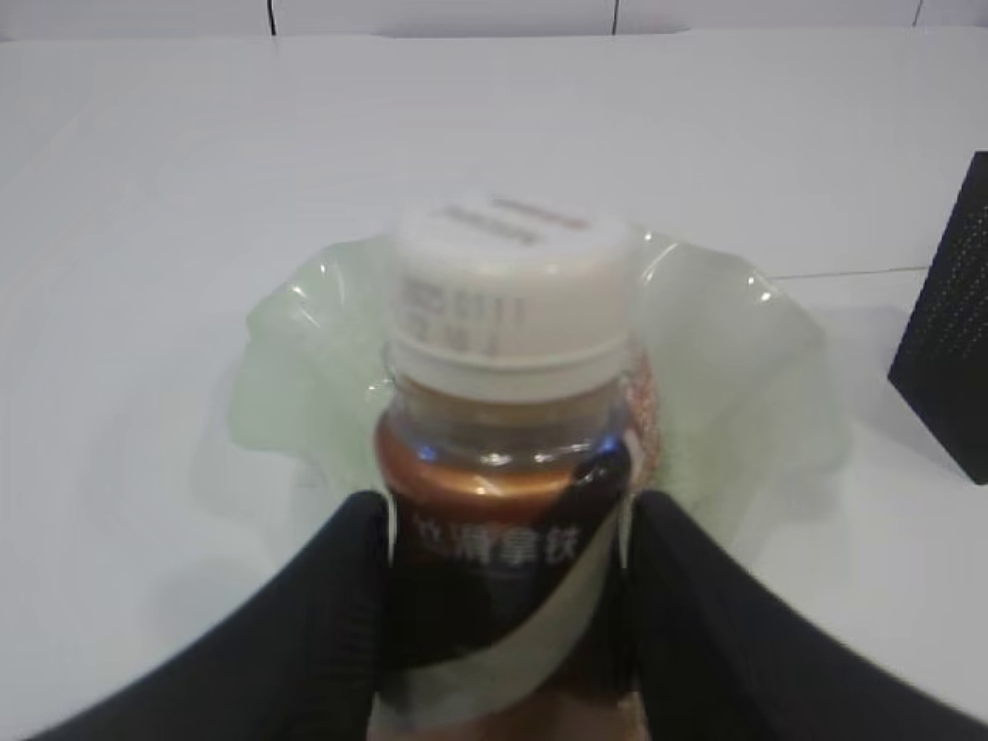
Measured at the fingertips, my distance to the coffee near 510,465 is 2.6 cm.
